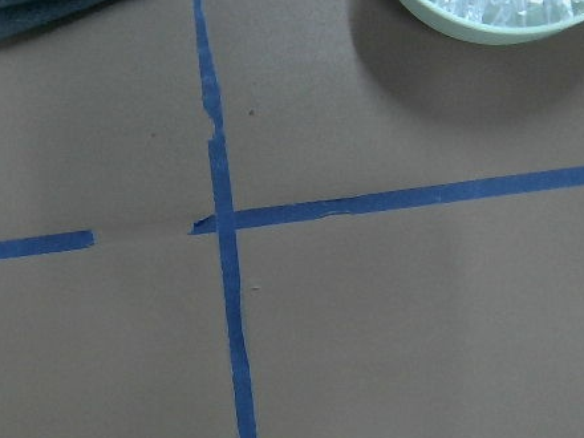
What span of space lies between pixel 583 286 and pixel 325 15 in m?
0.198

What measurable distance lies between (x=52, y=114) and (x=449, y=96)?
217 mm

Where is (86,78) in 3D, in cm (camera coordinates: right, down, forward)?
(-11.4, -7.8, 34.1)

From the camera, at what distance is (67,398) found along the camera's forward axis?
31.9 cm

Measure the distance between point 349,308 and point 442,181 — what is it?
0.274 feet

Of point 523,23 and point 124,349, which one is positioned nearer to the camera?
point 523,23

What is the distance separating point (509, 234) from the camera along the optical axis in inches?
12.75

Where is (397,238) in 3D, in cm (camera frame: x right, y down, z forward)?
(5.6, 1.0, 32.5)

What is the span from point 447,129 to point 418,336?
111mm

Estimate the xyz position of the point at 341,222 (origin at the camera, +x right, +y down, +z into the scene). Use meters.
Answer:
(0.026, 0.002, 0.327)

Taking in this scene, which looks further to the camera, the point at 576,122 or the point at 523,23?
the point at 576,122

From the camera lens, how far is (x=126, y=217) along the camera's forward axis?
33.0 centimetres

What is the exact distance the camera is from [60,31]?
34.4cm

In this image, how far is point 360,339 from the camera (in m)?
0.319

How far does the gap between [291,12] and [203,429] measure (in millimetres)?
229

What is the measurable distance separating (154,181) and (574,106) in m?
0.227

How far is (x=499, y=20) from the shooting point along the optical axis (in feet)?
0.990

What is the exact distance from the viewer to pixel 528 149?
0.329m

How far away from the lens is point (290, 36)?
0.340 metres

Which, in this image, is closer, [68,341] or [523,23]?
[523,23]

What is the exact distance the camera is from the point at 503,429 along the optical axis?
1.023 feet
